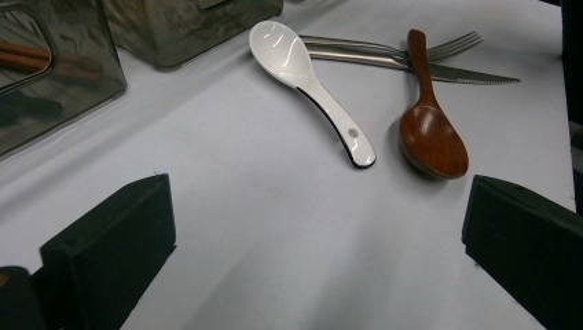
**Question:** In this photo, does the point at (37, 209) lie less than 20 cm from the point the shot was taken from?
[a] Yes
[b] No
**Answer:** [a]

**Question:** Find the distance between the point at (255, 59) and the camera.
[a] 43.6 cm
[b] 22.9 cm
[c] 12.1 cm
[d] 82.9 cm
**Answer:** [b]

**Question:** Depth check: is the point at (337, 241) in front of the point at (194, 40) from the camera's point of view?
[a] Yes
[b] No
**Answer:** [a]

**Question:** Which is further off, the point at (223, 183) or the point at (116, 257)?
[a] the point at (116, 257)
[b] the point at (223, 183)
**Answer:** [b]

